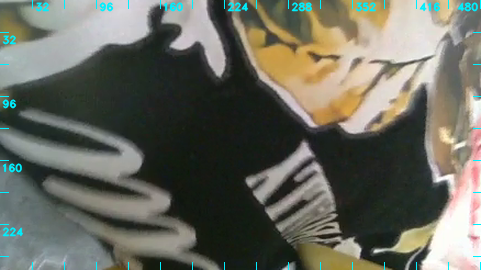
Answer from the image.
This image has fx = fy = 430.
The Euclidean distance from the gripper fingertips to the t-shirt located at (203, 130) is 5 cm.
